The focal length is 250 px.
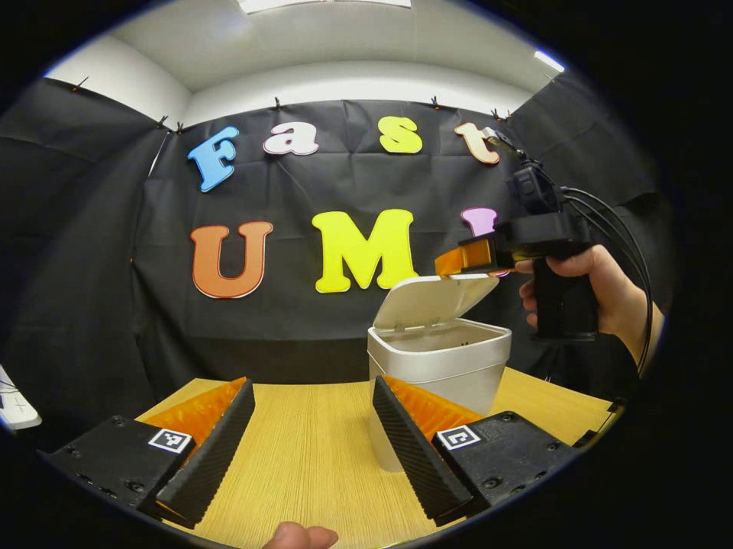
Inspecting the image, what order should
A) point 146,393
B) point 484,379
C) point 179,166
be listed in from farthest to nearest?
point 179,166
point 146,393
point 484,379

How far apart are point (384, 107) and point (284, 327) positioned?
3.536 ft

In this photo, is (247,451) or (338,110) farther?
(338,110)

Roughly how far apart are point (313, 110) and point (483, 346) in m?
1.076

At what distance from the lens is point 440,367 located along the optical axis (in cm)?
25.4

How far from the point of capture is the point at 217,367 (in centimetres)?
63.1

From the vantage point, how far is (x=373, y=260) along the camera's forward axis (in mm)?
778

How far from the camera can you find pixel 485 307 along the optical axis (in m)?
0.808

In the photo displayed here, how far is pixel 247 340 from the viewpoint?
25.93 inches

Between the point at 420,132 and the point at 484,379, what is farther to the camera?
the point at 420,132

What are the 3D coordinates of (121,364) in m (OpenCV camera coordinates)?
(-0.747, 0.333, 0.413)

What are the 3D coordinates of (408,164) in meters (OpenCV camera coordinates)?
(0.175, -0.465, 0.827)

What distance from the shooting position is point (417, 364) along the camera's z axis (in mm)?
254

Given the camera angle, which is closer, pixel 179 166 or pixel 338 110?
pixel 179 166

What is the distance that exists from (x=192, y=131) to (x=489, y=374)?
130.5cm

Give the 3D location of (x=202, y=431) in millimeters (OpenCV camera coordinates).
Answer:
(-64, 77, 64)

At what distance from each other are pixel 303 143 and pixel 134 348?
40.92 inches

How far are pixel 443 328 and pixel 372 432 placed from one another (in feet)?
0.892

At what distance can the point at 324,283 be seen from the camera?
0.741m

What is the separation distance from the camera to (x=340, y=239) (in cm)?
76.5

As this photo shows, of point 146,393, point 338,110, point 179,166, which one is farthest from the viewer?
point 338,110

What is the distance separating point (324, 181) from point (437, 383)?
0.760 meters

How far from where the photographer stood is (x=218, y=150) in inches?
27.57
